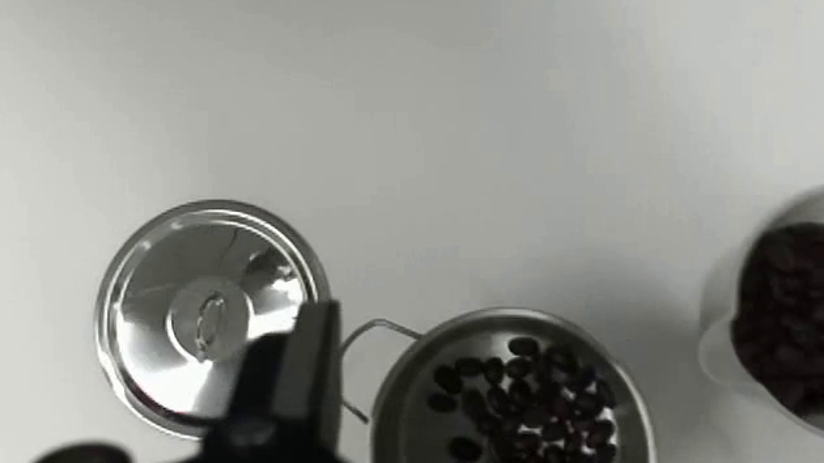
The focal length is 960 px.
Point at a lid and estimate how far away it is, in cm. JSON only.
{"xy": [211, 280], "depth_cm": 40.8}
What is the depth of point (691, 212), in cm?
39.9
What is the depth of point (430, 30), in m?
0.421
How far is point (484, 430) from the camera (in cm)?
33.5
